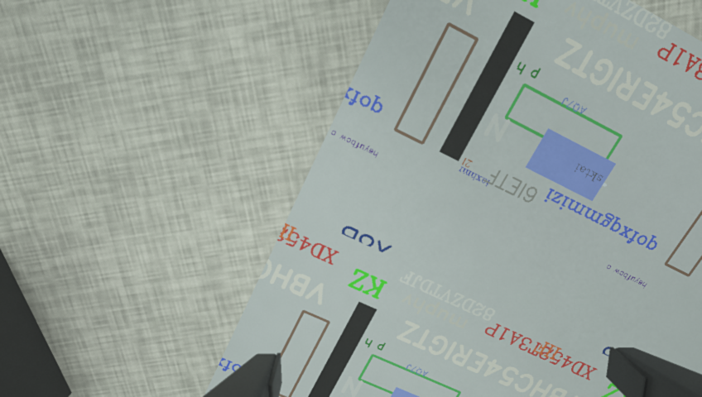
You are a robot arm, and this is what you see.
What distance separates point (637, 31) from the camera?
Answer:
16.0 centimeters
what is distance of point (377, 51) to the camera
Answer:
16.0 centimeters
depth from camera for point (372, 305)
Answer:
18.5 centimeters
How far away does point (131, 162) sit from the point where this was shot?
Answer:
17.0 centimeters
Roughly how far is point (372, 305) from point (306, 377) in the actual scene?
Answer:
4.7 centimeters
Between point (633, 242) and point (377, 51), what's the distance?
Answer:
13.5 centimeters
